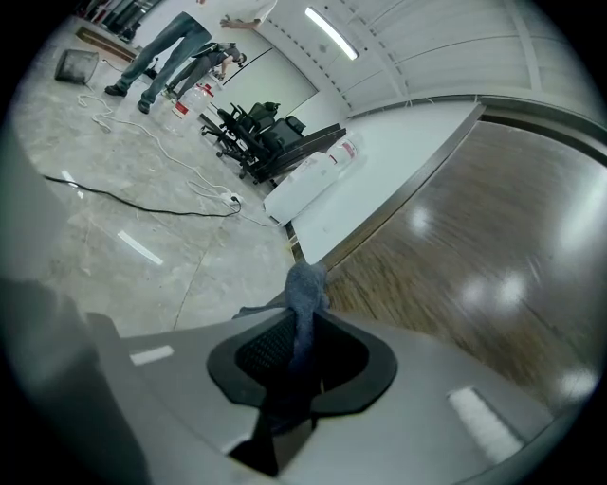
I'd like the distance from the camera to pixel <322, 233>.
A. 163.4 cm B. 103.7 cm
B.
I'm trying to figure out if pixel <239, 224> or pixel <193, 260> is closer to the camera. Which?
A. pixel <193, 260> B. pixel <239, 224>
A.
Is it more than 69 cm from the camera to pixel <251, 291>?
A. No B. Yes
A.
